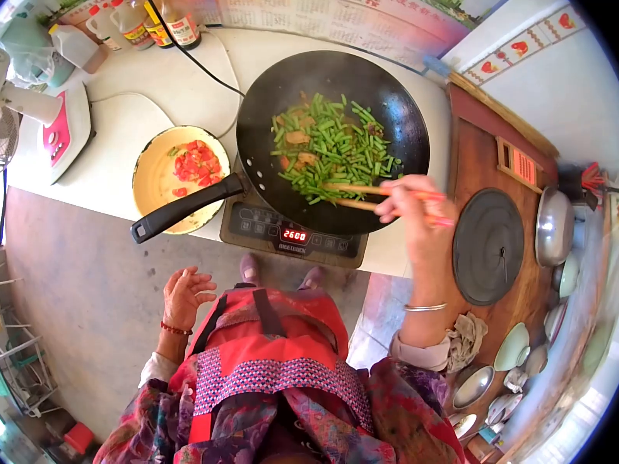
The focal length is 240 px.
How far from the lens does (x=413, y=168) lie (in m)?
0.392

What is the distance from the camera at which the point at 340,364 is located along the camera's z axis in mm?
280

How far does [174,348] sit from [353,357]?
39.81 inches

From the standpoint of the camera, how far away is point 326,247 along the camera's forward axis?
44.4cm

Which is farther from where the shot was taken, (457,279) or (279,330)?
(457,279)

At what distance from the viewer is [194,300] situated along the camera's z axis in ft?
1.325

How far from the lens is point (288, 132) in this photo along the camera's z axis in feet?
1.284

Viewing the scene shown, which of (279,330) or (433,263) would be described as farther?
(279,330)

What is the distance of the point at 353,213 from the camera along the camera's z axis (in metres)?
0.444

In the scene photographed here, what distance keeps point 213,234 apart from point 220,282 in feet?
2.458

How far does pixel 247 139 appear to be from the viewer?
13.32 inches

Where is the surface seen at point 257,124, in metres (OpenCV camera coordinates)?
(-0.082, -0.177, 0.357)

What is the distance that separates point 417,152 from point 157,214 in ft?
1.419

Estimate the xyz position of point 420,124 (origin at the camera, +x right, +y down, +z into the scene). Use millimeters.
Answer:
(202, -190, 363)

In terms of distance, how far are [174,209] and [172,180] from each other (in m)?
0.214

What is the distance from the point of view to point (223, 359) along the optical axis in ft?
0.810

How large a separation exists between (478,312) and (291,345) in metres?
0.531

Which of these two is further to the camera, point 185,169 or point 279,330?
point 185,169

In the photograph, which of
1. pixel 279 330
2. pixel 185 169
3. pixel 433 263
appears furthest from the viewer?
pixel 185 169

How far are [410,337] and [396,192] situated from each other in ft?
0.649

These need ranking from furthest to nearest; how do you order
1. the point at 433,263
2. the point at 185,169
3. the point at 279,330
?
the point at 185,169
the point at 279,330
the point at 433,263

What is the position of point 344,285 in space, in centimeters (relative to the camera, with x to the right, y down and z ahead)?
(18.8, 28.2, 123.3)

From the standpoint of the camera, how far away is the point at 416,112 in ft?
1.175
